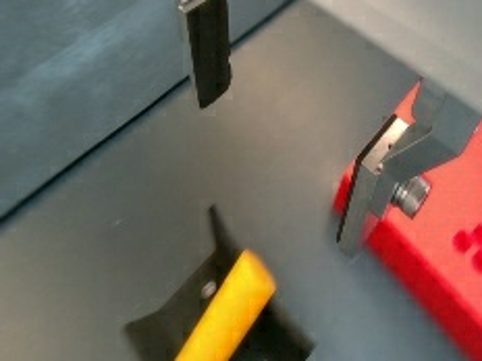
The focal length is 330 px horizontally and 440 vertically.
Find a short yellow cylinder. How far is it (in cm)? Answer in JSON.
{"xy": [248, 287], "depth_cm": 24.6}
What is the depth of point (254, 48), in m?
0.44
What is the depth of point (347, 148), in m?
0.39
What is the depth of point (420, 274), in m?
0.30
